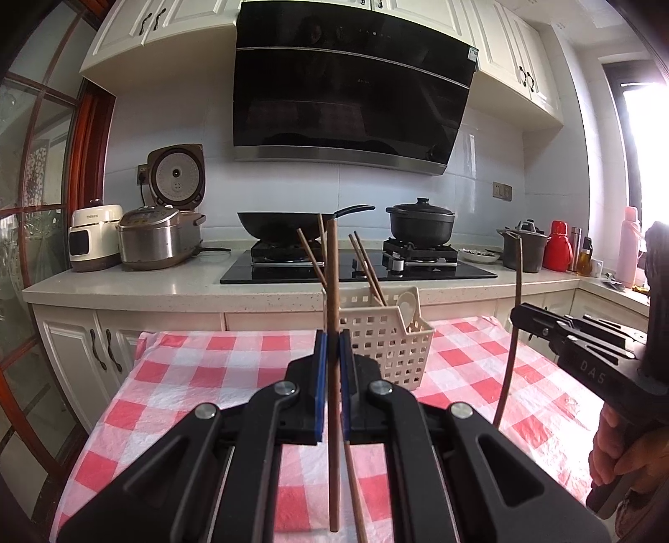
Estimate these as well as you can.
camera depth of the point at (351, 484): 20.0 cm
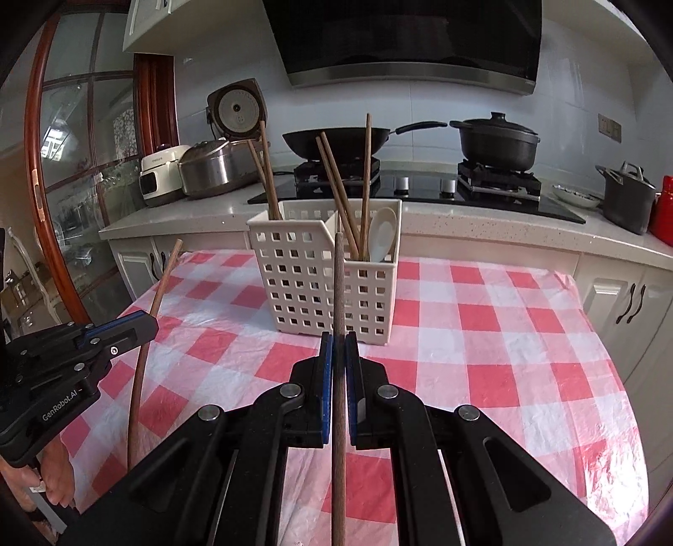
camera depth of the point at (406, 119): 82.1 cm
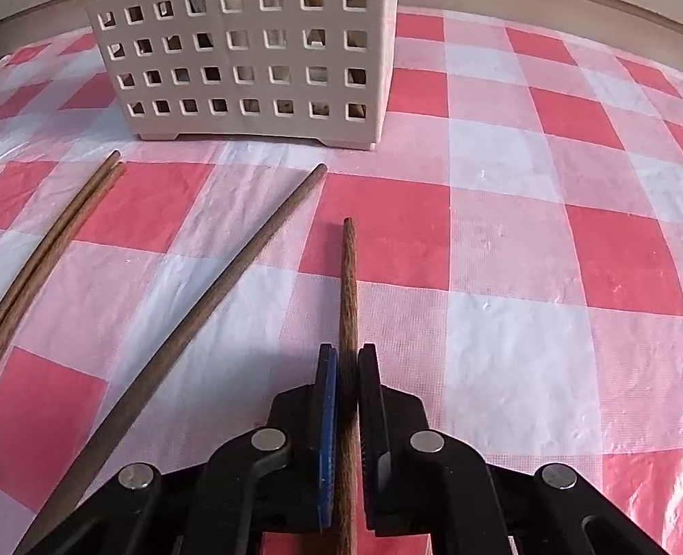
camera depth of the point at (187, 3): 14.4 cm
